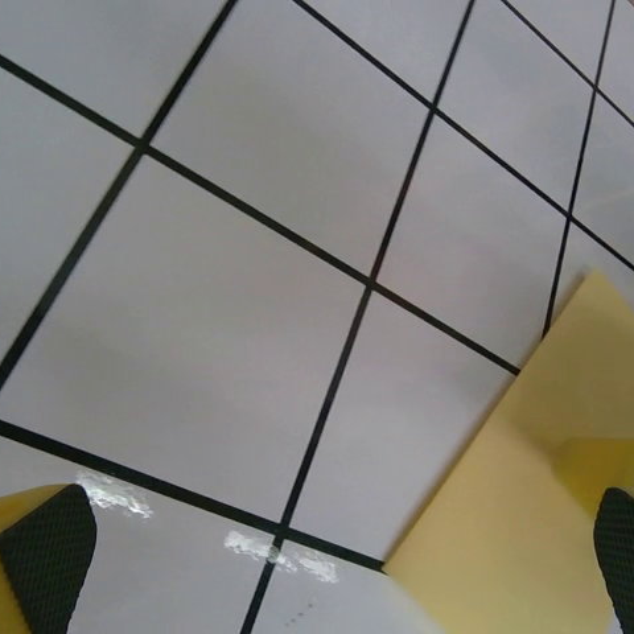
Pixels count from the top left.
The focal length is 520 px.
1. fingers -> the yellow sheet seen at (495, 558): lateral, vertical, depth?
6.5cm to the right, 11.6cm down and 8.4cm forward in the gripper frame.
